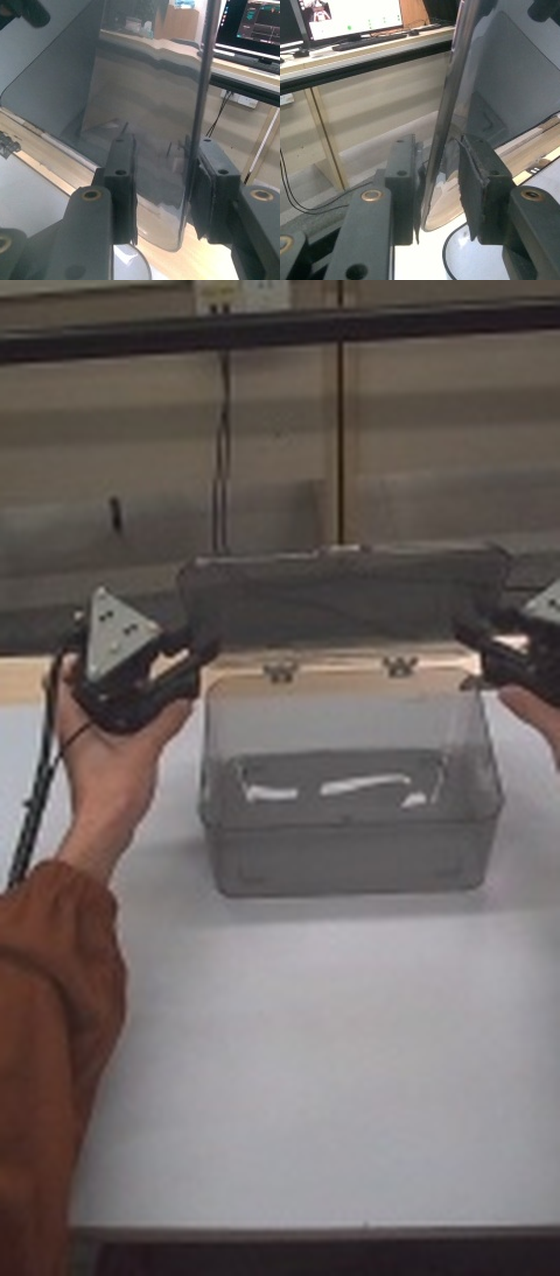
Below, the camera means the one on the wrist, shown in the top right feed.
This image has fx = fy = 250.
Query: What distance is the spot at pixel (x=340, y=23) from the camera at?
Result: 1.43 metres
Query: What depth would a depth sensor at the camera report for the spot at pixel (x=391, y=201)?
Result: 0.07 metres
Query: How far into the scene is the spot at pixel (x=426, y=13), counting from the camera?
Result: 1.86 metres
Query: Give me the direct distance from the spot at pixel (x=391, y=201) to the spot at pixel (x=352, y=24).
Result: 1.60 metres
Query: Depth to the spot at pixel (x=365, y=17), please.
Result: 1.49 metres
Query: I need the actual distance from the spot at pixel (x=401, y=229) to the spot at pixel (x=426, y=13), not the on-screen one.
Result: 2.03 metres
